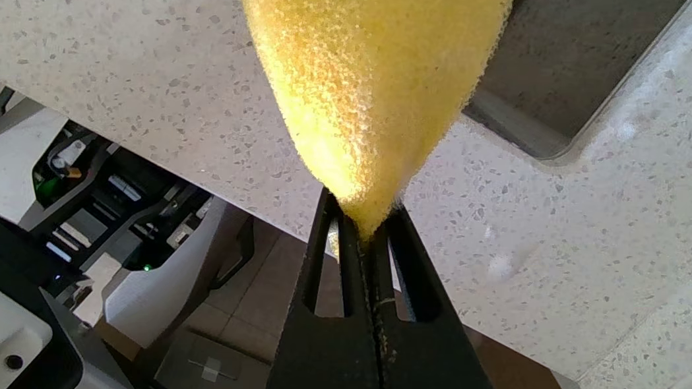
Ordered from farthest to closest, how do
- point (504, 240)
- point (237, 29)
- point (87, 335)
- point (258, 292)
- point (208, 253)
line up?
point (258, 292) → point (208, 253) → point (87, 335) → point (504, 240) → point (237, 29)

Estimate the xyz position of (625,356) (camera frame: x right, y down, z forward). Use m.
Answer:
(0.166, 0.097, 0.261)

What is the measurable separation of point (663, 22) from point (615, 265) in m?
0.129

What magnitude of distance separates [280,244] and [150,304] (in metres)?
0.349

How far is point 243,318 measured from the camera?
45.83 inches

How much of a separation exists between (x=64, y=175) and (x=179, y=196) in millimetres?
228

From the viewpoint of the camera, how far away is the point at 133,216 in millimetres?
843

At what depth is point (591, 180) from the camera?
0.231m

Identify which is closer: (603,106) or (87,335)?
(603,106)

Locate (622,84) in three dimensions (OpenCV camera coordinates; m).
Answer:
(0.141, -0.057, 0.228)

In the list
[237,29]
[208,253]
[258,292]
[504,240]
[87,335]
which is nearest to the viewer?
[237,29]

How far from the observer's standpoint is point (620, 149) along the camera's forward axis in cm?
22.6

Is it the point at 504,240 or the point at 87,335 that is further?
the point at 87,335

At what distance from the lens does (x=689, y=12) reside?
0.698 ft

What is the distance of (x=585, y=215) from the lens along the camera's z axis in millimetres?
238

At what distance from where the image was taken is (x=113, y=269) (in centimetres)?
97.1

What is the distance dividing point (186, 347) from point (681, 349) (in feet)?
3.704

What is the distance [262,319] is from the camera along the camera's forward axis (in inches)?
46.11

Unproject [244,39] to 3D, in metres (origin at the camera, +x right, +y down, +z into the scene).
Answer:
(-0.049, -0.075, 0.202)

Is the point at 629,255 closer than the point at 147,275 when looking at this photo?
Yes

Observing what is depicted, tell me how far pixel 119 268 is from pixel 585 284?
987 millimetres

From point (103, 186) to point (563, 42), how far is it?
2.718ft

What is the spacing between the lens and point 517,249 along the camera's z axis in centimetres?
24.5
